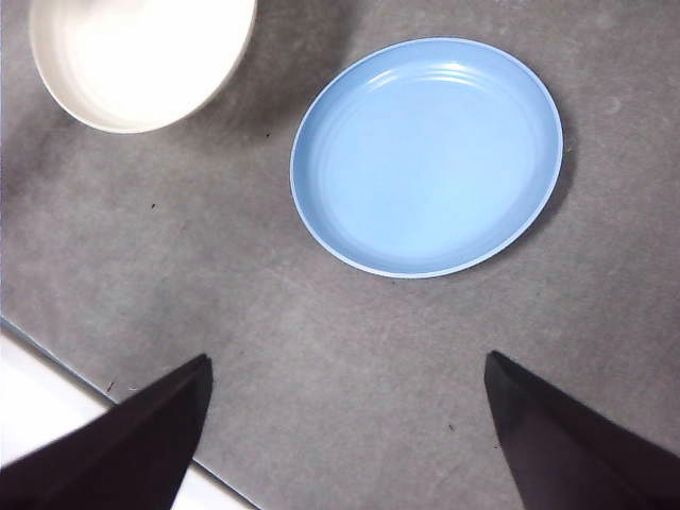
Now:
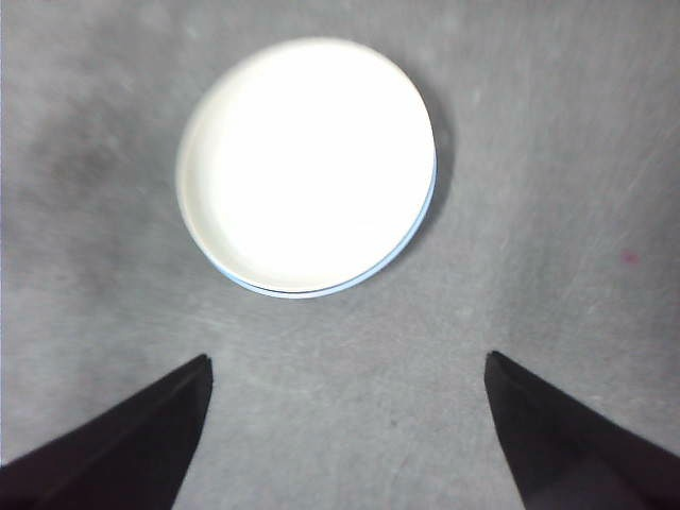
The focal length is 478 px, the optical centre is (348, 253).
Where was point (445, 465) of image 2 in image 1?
[497, 484]
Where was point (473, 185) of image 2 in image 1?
[592, 200]
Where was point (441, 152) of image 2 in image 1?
[563, 158]
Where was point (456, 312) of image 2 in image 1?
[543, 331]
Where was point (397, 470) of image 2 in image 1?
[445, 474]
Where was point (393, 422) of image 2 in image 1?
[451, 426]
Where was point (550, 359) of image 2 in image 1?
[639, 404]
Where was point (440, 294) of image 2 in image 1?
[529, 308]
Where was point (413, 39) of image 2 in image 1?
[558, 33]
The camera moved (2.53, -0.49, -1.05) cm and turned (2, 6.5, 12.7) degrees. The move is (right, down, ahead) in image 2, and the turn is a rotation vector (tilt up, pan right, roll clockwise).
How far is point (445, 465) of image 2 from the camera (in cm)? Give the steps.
Match in image 1: (497, 484)
Lens distortion: small
Corrected for the turn = (497, 484) rotated by (-2, -6.5, -12.7) degrees = (489, 464)
Shift in x = 489 − 445 = 44 px
Pixels from centre = 489 − 348 = 141 px
Depth = (focal length × move right − pixels from centre × move ahead) ÷ shift = (478 × 2.53 − 141 × (-1.05)) ÷ 44 = (1209.34 − (-148.05)) ÷ 44 = 1357.39 ÷ 44 = 30.8 cm
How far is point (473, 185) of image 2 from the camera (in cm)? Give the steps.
Match in image 1: (592, 200)
Lens distortion: small
Corrected for the turn = (592, 200) rotated by (-2, -6.5, -12.7) degrees = (512, 175)
Shift in x = 512 − 473 = 39 px
Pixels from centre = 512 − 348 = 164 px
Depth = (focal length × move right − pixels from centre × move ahead) ÷ shift = (478 × 2.53 − 164 × (-1.05)) ÷ 39 = (1209.34 − (-172.2)) ÷ 39 = 1381.54 ÷ 39 = 35.4 cm
